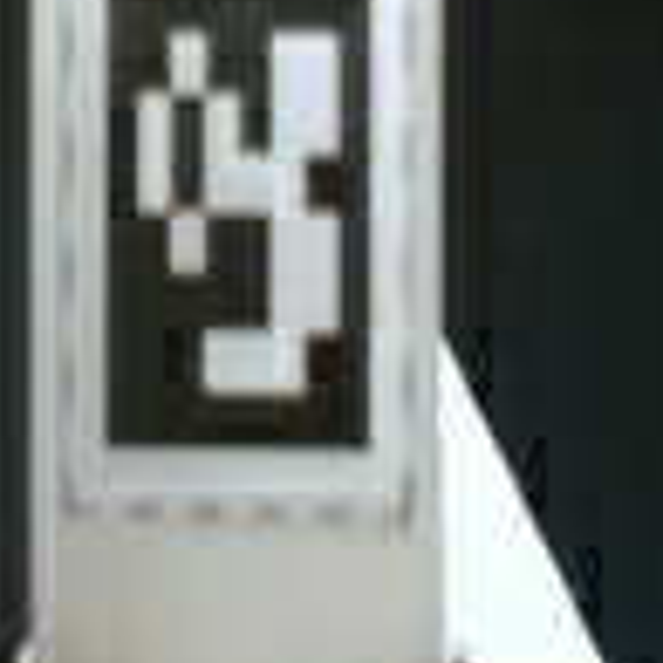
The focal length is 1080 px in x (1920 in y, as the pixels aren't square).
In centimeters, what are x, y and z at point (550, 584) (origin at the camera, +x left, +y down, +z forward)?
(-4.9, 3.2, 25.8)

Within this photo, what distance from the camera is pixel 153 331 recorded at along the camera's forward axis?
78mm

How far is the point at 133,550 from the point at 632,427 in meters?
0.182

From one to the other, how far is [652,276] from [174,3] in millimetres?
167

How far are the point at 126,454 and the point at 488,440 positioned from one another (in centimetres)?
16.3

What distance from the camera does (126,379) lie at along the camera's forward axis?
7.8 cm

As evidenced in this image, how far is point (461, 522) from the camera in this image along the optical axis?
0.242 metres

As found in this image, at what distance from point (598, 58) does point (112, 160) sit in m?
0.141

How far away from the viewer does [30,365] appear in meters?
0.198

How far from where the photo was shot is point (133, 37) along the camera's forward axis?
0.077 m

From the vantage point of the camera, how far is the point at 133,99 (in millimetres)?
77

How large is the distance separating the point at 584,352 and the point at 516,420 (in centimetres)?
1.6

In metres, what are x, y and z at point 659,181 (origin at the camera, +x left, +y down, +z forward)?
(-0.062, -0.016, 0.217)

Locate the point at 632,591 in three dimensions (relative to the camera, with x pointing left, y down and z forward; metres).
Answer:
(-0.068, 0.033, 0.265)

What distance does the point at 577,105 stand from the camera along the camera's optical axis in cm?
20.5

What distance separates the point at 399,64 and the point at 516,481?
168mm

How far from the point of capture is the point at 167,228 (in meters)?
0.078

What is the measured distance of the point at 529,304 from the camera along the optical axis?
222 millimetres
